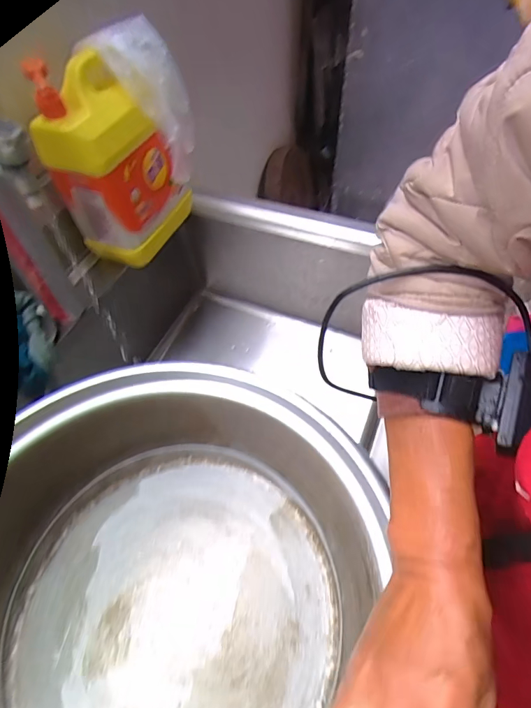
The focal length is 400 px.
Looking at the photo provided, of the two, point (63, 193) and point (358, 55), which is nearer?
point (63, 193)

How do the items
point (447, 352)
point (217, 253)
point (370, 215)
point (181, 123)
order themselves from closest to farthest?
point (447, 352) → point (181, 123) → point (217, 253) → point (370, 215)

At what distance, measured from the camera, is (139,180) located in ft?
2.141

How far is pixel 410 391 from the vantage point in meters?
0.276

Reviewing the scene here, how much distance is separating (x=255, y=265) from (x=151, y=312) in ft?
0.839

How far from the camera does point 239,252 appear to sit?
861mm

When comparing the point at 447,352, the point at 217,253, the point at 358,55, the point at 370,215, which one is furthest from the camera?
the point at 370,215

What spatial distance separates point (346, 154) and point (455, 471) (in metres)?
1.627

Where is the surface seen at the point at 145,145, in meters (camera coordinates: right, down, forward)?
(-0.189, -0.329, 0.638)

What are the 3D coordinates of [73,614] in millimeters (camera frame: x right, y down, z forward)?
(-198, 269, 418)

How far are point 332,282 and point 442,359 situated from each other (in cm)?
58.3

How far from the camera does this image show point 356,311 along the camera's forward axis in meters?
0.861

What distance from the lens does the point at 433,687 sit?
0.691 ft

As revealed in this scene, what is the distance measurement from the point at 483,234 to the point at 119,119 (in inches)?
21.89

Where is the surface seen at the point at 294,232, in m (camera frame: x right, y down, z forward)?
(0.055, -0.233, 0.772)

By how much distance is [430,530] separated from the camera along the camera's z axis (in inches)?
10.25

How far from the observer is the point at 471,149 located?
0.694 ft

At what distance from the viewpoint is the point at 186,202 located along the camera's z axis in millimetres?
752

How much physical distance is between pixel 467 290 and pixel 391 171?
5.388ft

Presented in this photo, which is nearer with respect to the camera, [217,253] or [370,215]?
[217,253]

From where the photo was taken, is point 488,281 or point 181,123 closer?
point 488,281

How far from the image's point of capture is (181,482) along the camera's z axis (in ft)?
1.639

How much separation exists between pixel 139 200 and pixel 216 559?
54.8 cm
